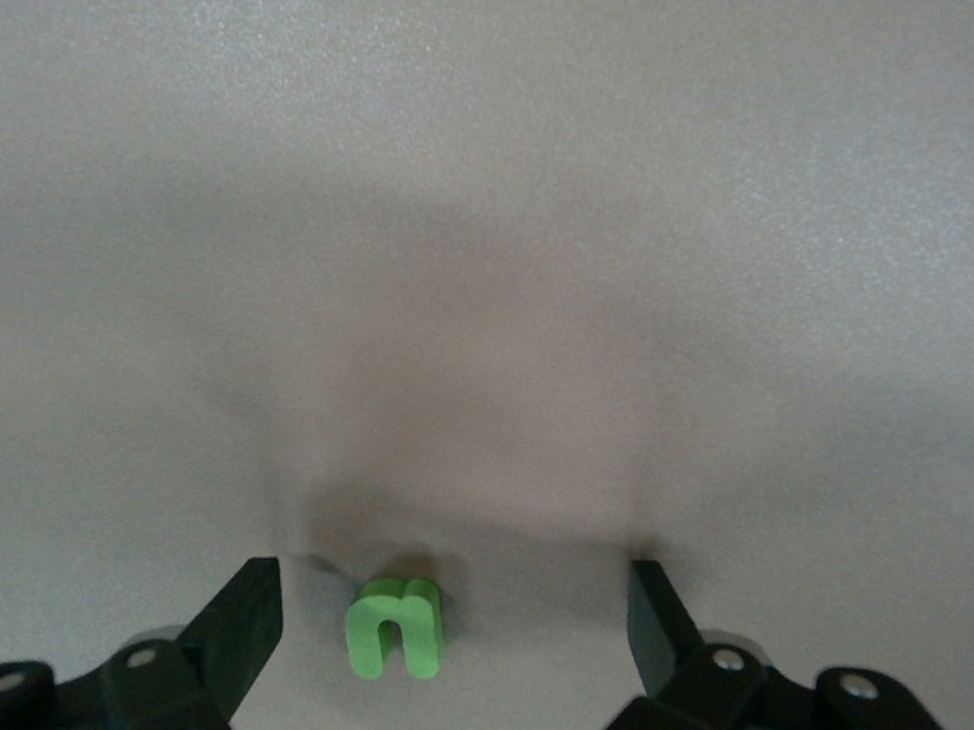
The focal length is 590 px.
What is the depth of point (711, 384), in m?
0.133
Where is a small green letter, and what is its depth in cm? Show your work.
Position in the image: (387, 601)
Edge pixels: (346, 628), (442, 628)
Apparent span = 442 - 346 = 96 px
Physical span ~ 2.4 cm
Distance = focal length * physical span / apparent span = 590 * 2.4 / 96 = 14.8 cm
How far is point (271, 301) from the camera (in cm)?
13.8
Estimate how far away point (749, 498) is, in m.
0.139
